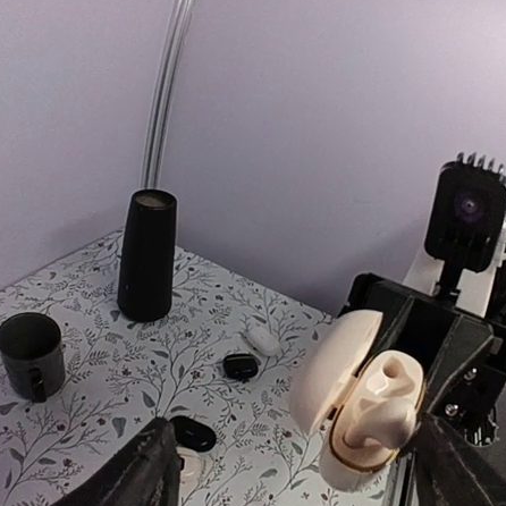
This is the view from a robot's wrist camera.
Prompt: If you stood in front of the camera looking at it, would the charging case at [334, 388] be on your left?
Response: yes

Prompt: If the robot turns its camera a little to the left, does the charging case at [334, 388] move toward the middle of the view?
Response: no

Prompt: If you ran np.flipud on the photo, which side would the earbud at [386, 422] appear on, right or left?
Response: right

